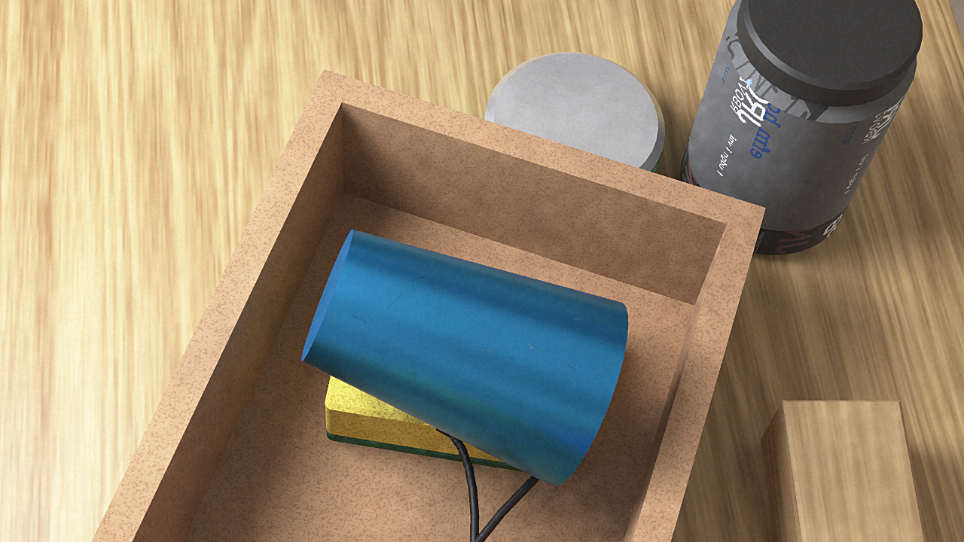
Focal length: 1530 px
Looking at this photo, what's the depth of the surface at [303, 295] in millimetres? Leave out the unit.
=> 693
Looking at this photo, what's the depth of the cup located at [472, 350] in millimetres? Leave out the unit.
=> 557
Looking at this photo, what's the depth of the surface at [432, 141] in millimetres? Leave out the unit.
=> 662
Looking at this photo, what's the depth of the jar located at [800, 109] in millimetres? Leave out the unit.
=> 624
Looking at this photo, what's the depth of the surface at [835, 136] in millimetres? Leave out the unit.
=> 633
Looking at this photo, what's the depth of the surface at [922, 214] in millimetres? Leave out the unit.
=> 742
